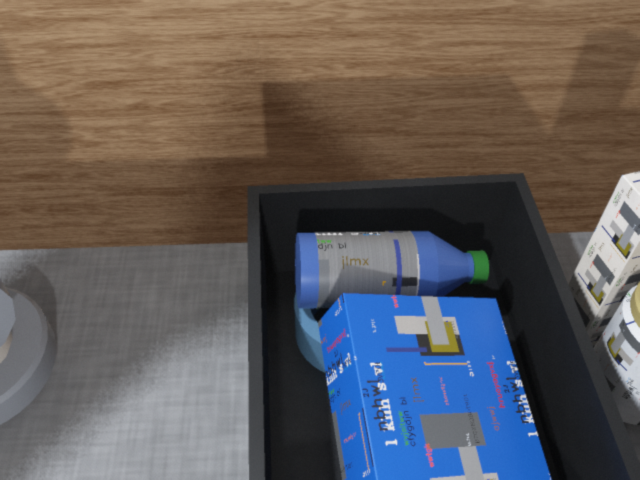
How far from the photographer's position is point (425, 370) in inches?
19.43

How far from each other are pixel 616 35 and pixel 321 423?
69.7cm

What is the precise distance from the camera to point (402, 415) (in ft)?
1.531

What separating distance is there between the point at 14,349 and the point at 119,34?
1.554ft

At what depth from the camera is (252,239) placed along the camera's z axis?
0.563m

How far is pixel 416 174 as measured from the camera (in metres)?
1.103

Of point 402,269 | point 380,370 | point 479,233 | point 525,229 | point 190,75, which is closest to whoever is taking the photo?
point 380,370

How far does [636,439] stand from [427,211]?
0.273 m

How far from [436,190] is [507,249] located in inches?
3.88

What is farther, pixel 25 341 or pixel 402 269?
pixel 25 341

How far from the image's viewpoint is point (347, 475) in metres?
0.477

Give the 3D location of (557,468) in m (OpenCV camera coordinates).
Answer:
(0.199, 0.191, 0.549)

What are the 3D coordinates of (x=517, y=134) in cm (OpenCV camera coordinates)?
(31.5, -16.8, 104.6)

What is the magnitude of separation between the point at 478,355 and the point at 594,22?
1.968ft

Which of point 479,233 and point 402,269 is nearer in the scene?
point 402,269

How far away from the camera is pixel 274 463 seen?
0.554 m

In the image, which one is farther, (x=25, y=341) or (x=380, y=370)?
(x=25, y=341)

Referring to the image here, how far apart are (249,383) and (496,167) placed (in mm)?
751

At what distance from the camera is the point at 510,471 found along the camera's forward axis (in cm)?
47.4

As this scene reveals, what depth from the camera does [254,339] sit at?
49.7 centimetres

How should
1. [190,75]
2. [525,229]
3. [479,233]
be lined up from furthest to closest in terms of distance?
1. [190,75]
2. [479,233]
3. [525,229]

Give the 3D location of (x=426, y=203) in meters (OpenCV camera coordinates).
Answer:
(0.102, -0.035, 0.625)

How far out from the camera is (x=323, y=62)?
3.042 ft
